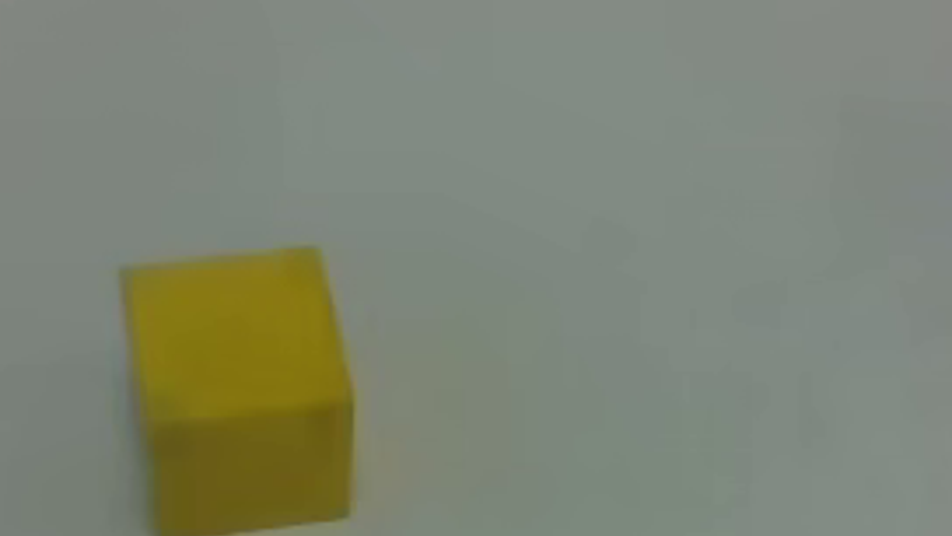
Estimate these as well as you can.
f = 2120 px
Question: For grasp planning: is the width of the yellow cube at (236, 334) more than 9 cm?
Answer: No

Question: Does the yellow cube at (236, 334) need to be pushed right or left to be horizontally centred in the photo?
Answer: Right

